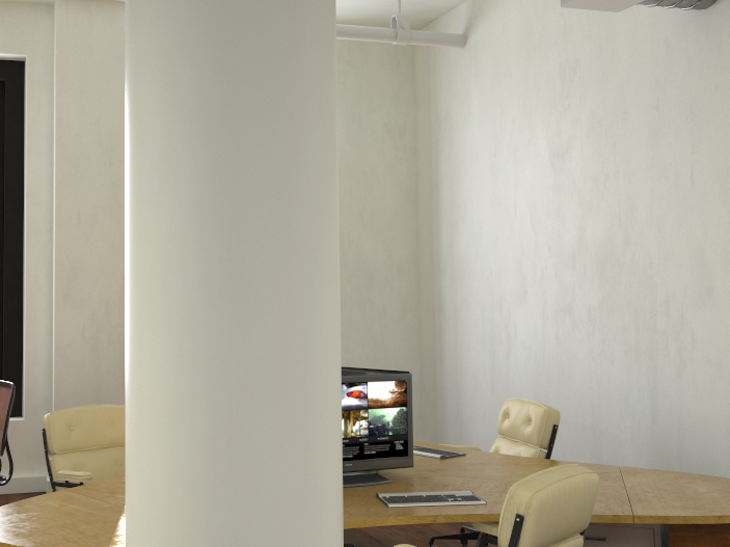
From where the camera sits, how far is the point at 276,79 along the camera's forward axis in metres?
2.02

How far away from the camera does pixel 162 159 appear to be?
2.01 m

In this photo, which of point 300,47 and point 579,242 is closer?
point 300,47

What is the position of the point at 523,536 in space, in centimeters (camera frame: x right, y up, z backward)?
(58, -98, -359)

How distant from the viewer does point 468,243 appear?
8.60 m

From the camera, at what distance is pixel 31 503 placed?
4.25 m

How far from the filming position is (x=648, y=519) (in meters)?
4.30

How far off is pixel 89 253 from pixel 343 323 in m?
2.61

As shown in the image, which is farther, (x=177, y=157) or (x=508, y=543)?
(x=508, y=543)

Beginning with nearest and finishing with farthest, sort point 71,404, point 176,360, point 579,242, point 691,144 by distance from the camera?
point 176,360 → point 691,144 → point 579,242 → point 71,404

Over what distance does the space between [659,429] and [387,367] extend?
3.45 meters

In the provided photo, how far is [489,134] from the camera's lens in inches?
325

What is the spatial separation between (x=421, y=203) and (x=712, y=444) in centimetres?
423

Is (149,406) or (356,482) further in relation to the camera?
(356,482)

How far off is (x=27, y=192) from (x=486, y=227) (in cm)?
413

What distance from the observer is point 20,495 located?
7802mm

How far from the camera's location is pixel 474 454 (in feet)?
19.2

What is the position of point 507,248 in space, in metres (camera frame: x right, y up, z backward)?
(1.18, 0.21, -8.01)

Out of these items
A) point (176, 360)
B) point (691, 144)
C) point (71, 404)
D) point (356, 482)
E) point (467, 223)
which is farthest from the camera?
point (467, 223)

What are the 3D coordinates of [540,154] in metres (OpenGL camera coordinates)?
(1.37, 0.95, -7.55)

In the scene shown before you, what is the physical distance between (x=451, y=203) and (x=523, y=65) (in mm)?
1626

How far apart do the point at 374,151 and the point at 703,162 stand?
398 centimetres

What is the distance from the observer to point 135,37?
2079mm
